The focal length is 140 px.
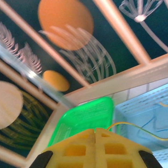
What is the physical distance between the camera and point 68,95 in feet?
3.088

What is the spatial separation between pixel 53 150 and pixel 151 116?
0.502 meters

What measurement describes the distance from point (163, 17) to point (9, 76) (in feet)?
2.577

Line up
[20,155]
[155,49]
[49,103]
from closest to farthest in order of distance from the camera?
[155,49], [20,155], [49,103]

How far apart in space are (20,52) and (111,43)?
1.698ft

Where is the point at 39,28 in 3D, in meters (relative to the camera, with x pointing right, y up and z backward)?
(-0.194, 0.241, -0.612)

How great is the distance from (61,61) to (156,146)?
1.814 feet

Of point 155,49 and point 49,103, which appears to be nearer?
point 155,49

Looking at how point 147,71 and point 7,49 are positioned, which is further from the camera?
point 7,49

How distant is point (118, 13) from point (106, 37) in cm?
9.8

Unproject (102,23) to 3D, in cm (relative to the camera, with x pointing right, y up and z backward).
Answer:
(6.5, 21.7, -49.3)

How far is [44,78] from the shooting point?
2.908 feet

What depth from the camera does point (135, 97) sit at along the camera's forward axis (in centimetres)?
49.4

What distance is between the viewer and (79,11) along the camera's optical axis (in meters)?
0.491

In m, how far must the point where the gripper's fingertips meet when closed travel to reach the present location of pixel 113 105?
0.467

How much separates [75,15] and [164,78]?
434mm

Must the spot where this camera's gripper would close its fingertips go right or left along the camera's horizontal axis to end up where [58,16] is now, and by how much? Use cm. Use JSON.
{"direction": "left", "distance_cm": 10.4}

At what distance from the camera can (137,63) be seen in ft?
1.841

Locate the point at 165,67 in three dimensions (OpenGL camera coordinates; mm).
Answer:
(321, 67, -525)

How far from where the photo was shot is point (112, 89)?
729 mm

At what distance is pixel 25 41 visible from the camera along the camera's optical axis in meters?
0.699

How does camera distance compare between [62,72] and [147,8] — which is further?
[62,72]

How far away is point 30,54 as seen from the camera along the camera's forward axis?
29.99 inches

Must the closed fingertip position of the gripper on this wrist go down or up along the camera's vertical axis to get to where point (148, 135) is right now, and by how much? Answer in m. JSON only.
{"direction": "down", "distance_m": 0.138}

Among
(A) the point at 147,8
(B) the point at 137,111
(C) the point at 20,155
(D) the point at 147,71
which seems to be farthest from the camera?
(C) the point at 20,155

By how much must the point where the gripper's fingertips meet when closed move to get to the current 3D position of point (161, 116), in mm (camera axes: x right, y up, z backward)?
(259, -76, -365)

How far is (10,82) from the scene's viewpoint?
2.598 feet
